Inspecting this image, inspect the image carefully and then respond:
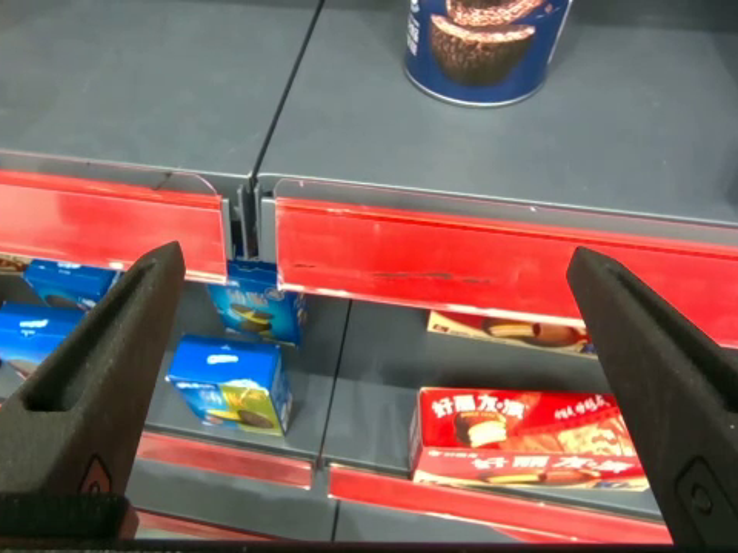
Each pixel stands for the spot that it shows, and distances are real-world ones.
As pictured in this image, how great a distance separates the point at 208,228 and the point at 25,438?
147 millimetres

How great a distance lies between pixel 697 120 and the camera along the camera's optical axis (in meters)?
0.215

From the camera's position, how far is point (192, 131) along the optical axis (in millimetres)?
213

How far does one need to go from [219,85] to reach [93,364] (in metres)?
0.176

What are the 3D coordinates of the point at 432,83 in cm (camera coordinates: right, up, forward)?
(2.7, 8.5, 22.1)

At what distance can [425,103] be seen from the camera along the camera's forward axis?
220mm

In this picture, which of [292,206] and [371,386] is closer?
[292,206]

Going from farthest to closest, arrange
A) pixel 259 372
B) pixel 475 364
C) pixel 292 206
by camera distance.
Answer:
pixel 475 364, pixel 259 372, pixel 292 206

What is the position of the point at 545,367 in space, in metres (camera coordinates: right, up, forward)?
(0.205, -0.107, 0.599)

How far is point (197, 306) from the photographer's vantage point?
2.065 feet

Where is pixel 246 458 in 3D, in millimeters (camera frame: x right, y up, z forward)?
(-137, -203, 553)

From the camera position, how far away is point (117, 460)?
0.274 feet

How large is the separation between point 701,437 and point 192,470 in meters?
0.679

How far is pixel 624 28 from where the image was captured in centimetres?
25.1

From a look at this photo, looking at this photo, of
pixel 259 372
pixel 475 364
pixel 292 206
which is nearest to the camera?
pixel 292 206

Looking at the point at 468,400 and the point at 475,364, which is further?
the point at 475,364

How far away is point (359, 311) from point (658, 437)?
0.550 m

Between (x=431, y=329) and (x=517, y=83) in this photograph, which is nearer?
(x=517, y=83)

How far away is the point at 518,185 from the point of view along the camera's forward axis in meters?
0.197

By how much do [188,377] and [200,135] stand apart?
12.61 inches

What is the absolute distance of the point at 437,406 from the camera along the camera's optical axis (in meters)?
0.472

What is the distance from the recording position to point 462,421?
0.465 metres

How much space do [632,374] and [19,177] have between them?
238mm
